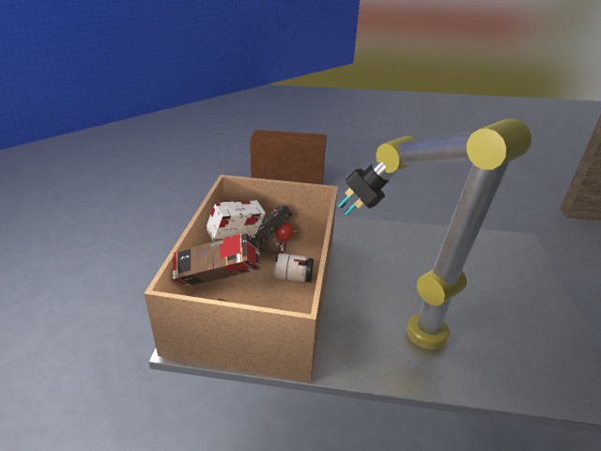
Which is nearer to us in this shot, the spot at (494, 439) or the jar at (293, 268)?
The jar at (293, 268).
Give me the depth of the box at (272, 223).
1.37 m.
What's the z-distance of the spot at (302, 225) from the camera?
1.55 m.
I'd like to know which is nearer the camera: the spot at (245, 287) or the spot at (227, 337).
The spot at (227, 337).
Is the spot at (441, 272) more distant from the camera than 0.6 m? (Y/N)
Y.
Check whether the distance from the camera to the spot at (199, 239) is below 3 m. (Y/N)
Y.
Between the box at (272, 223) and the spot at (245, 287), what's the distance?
0.21 m.
